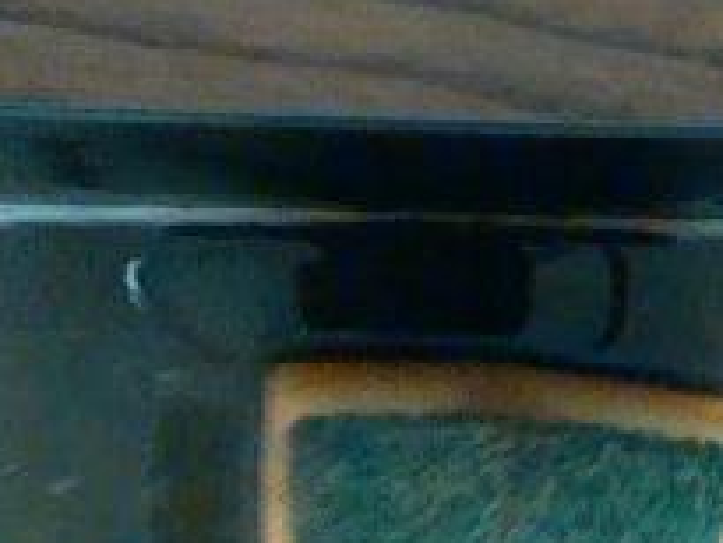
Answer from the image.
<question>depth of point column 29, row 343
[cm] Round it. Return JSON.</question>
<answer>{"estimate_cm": 15}</answer>
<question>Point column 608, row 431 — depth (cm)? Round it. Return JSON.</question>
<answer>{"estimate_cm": 11}</answer>
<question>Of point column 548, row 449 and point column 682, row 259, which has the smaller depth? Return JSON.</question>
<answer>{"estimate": "point column 548, row 449"}</answer>
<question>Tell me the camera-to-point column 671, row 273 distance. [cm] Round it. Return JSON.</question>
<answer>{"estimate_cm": 14}</answer>
